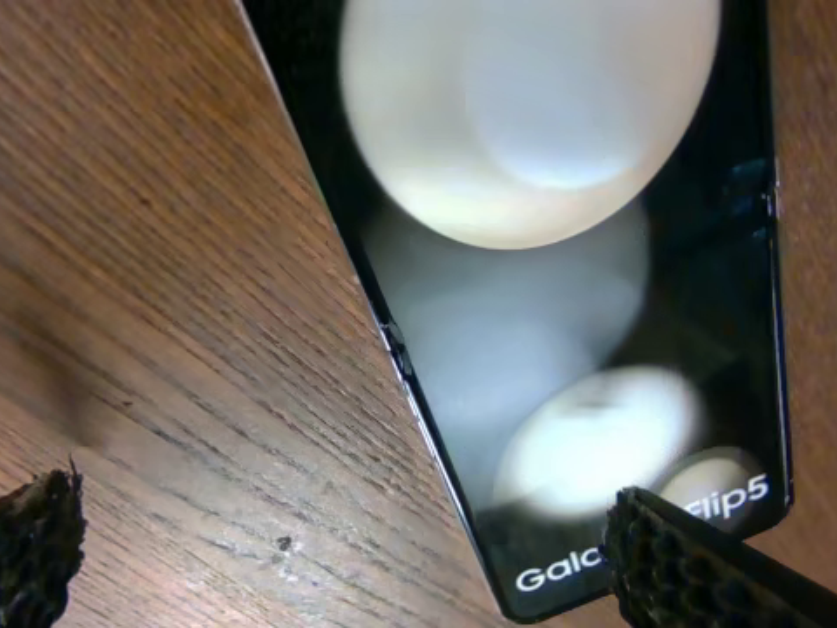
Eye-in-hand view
The TCP reaches the phone after a tool-frame translation of 3 cm right, 6 cm up and 2 cm forward.
